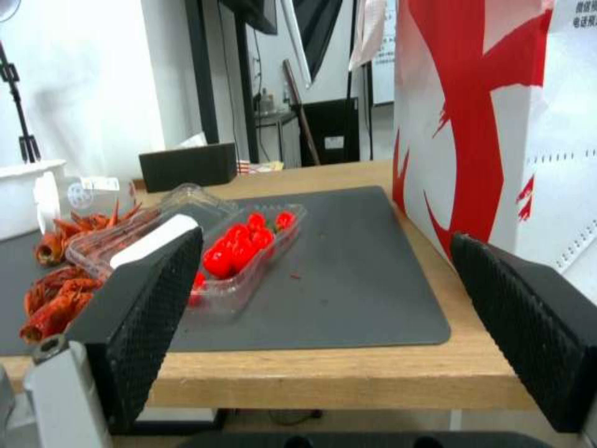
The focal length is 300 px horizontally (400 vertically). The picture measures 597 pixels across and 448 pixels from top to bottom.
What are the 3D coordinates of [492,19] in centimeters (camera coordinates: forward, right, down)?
(22.3, 14.6, -11.6)

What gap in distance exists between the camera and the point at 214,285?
10.88 inches

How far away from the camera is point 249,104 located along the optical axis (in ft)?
4.829

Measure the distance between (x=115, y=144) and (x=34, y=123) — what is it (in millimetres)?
265

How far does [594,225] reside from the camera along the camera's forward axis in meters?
0.229

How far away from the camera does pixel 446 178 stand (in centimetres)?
31.0

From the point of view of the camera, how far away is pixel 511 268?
92 mm

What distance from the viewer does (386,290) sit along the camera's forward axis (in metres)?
0.297

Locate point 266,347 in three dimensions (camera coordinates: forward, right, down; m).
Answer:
(0.247, -0.027, 0.076)

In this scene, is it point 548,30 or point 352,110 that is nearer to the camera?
point 548,30

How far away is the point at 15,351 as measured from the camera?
10.71 inches

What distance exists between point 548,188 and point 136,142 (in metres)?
0.944

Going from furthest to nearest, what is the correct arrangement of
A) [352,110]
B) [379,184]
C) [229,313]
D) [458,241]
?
[352,110]
[379,184]
[229,313]
[458,241]

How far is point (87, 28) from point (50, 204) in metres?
0.529

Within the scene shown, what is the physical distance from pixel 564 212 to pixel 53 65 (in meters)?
1.156

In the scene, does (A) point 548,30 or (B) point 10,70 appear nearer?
(A) point 548,30

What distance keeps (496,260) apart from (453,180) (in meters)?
0.225

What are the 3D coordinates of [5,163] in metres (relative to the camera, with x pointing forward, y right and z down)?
(0.921, -0.909, -0.143)

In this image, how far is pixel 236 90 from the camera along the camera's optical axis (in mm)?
1382

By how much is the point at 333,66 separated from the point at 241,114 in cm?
160.8

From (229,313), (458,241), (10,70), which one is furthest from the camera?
(10,70)

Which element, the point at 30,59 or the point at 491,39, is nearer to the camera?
the point at 491,39

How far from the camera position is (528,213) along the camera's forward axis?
0.742 ft
